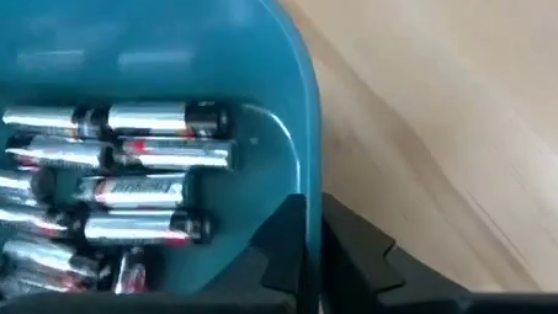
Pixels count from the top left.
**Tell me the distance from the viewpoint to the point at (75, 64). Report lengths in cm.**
13.7 centimeters

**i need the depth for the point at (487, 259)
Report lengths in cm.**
13.3 centimeters

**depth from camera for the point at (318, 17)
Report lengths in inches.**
6.0 inches

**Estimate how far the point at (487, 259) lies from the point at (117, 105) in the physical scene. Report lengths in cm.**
14.2 centimeters

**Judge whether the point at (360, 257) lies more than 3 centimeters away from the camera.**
yes

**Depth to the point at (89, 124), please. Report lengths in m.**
0.148 meters

